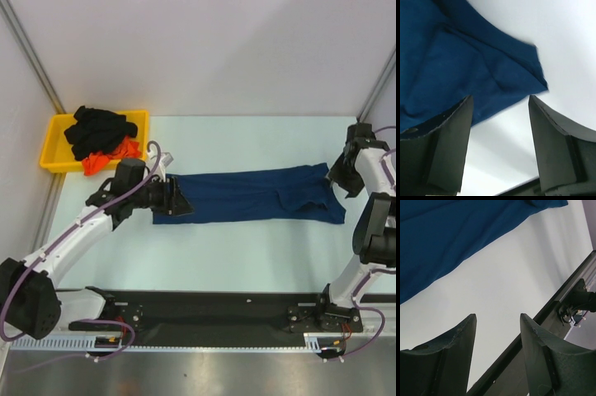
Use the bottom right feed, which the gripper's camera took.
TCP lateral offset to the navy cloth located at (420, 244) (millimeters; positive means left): 124
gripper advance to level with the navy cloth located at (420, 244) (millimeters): 148
